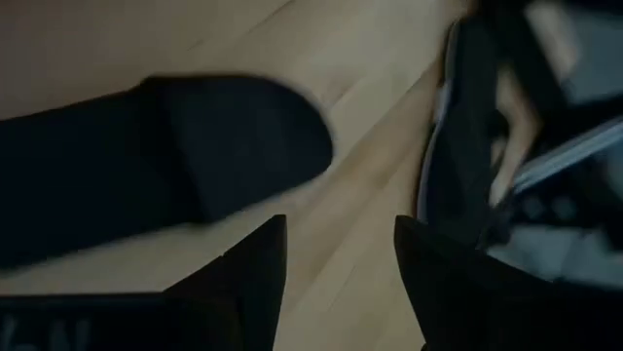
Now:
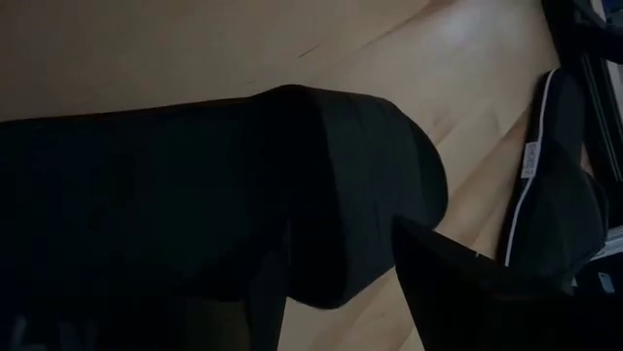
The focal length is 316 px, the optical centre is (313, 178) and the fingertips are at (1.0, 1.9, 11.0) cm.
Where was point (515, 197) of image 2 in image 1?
[428, 139]
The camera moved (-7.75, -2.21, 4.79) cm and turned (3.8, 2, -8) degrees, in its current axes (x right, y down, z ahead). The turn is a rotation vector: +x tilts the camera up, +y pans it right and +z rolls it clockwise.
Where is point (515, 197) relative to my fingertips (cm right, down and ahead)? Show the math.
Match in image 1: (428, 139)
Lens distortion: small
Without the rotation = (428, 139) rotated by (-3.8, -2, 8) degrees = (418, 176)
Parallax in x = 418 − 515 = -97 px
Pixels from centre = 418 − 313 = 105 px
Depth = (focal length × move right − pixels from centre × move ahead) ÷ parallax = (316 × (-7.75) − 105 × 4.79) ÷ (-97) = (-2449 − 502.95) ÷ (-97) = -2951.95 ÷ (-97) = 30.4 cm
Right of the camera ≈ 19.6 cm
Down from the camera ≈ 1.8 cm
Offset = (right, down, depth) − fingertips = (19.6, 1.8, 30.4) − (1.0, 1.9, 11.0) = (18.6, -0.1, 19.4) cm
Would the fingertips close on that exact spot? no
